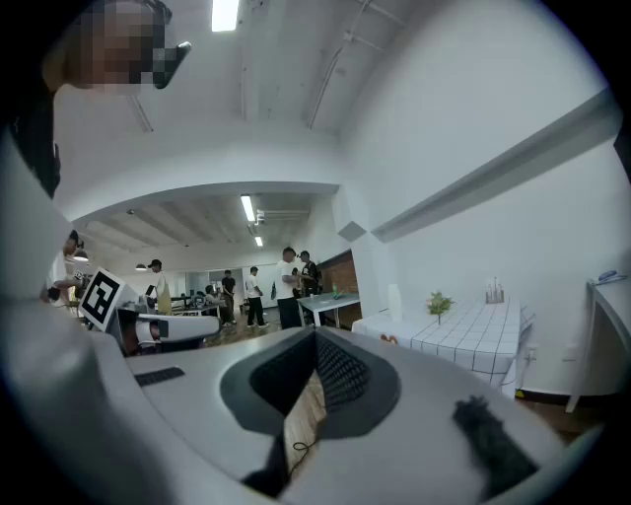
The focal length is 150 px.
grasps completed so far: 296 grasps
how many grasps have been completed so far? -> 296 grasps
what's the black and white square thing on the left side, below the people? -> it's a square marker with a black and white pattern, like a fiducial tag.
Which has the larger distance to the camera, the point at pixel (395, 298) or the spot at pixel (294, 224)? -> spot at pixel (294, 224)
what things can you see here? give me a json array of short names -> ["people", "tables", "checked tablecloth", "small green plant", "black and white square marker", "ceiling lights", "gripper", "wall sockets"]
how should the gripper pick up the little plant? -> gently, low down near its base
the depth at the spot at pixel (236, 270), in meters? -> 6.21
